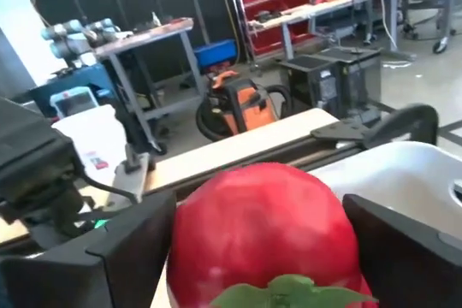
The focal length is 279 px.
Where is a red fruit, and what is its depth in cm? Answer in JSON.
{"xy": [266, 231], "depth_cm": 7.9}
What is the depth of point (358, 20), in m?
3.293
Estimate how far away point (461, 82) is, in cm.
219.4
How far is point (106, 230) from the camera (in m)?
0.071
